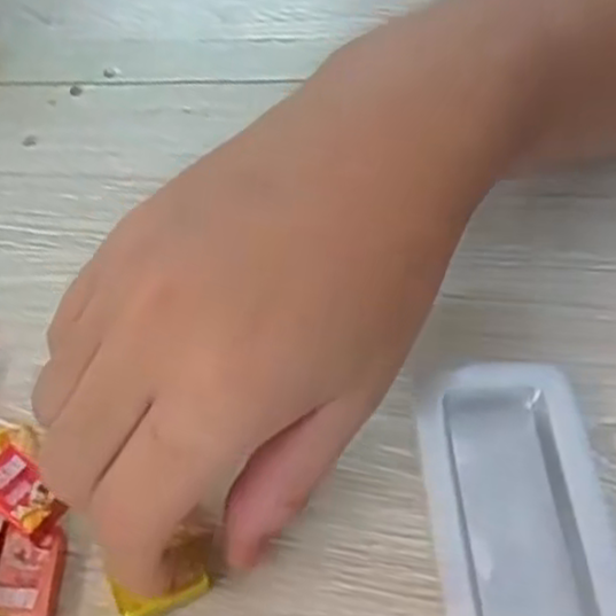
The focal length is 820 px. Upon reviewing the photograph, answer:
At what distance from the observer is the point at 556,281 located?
0.298m

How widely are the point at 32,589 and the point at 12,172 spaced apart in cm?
17.7

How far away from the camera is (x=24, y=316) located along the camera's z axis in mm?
291

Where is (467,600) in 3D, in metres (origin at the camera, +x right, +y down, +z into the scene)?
(0.043, 0.080, 0.236)

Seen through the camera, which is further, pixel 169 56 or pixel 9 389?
pixel 169 56

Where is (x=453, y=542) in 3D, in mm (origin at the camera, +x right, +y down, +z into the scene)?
(41, 66, 243)

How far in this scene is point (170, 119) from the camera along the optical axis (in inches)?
13.69

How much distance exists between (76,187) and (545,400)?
196mm

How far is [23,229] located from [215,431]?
169 mm

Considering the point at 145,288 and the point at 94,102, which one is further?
the point at 94,102

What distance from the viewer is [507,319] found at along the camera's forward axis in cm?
28.9

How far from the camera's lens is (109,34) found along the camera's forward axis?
38.9cm

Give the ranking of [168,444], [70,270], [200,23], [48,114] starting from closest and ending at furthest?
[168,444] < [70,270] < [48,114] < [200,23]

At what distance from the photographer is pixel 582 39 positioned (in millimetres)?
287

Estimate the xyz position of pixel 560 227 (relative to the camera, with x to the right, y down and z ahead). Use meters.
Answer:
(0.093, -0.030, 0.313)

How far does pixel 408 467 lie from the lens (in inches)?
10.21

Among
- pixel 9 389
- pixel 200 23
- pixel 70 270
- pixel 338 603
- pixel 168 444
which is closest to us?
pixel 168 444

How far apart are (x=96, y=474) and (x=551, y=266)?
180 mm

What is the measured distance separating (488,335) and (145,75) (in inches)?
7.66

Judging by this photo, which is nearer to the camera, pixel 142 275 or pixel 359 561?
pixel 142 275

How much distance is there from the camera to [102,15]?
0.396m

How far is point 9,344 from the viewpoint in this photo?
0.283 metres

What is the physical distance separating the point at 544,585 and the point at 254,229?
0.128 m
